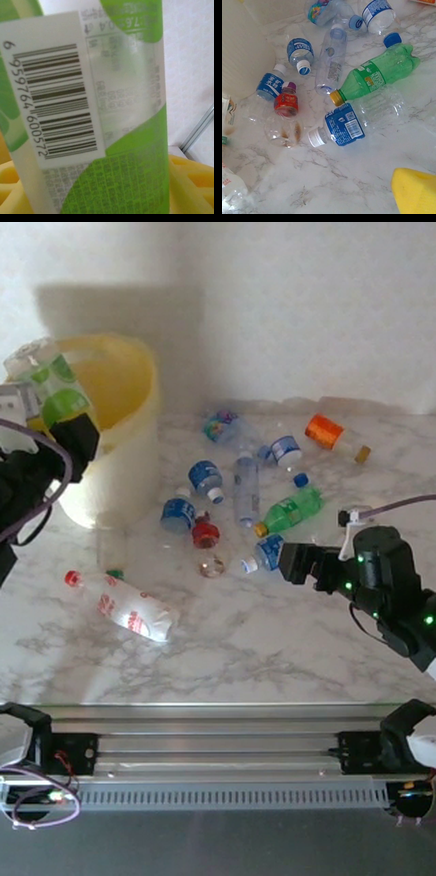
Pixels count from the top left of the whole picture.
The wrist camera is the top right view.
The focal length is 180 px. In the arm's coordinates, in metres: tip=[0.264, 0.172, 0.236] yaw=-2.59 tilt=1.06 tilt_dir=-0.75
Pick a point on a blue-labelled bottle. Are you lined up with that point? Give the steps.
Blue-labelled bottle: at (342, 125)
Where the gripper would land if lowered straight down: (367, 205)
Error right in the picture ≈ -0.010 m
Error up in the picture ≈ 0.104 m
Picture right, in the arm's axes = (cos(yaw), sin(yaw)) = (cos(-2.59), sin(-2.59)) = (-0.852, -0.524)
Picture up, in the arm's axes = (-sin(yaw), cos(yaw)) = (0.524, -0.852)
Move = error right × picture right + error up × picture up = -0.010 × (-0.852, -0.524) + 0.104 × (0.524, -0.852) = (0.063, -0.083) m
Goal = tip + move = (0.264, 0.172) + (0.063, -0.083) = (0.327, 0.089) m
Length of the move = √(0.063² + (-0.083)²) = 0.104 m
Lined up (within 0.02 m)? 0.104 ≥ 0.02, so no
